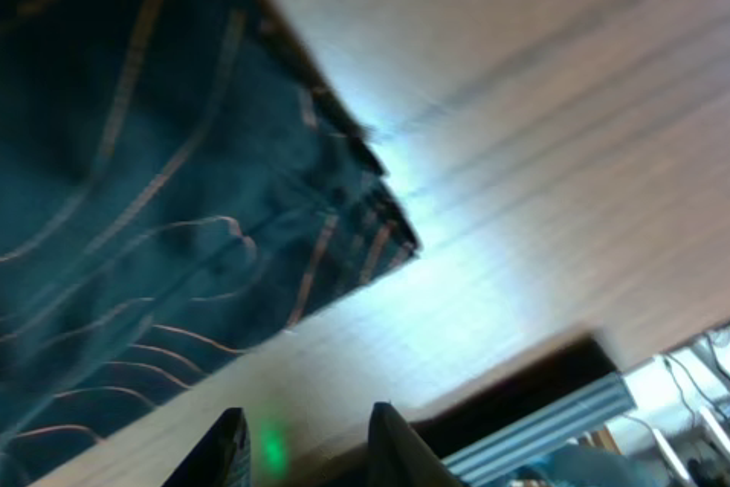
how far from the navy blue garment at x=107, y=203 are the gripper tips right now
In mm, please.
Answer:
79
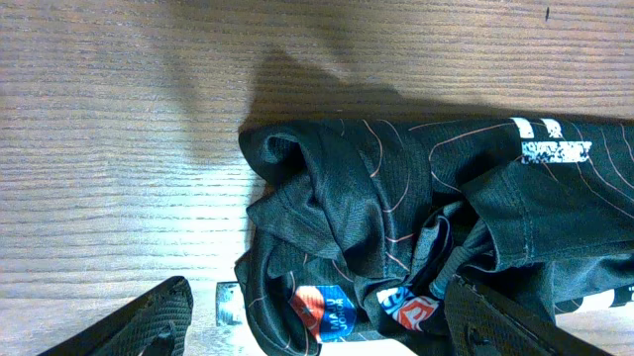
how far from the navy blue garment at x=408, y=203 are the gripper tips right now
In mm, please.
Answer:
60
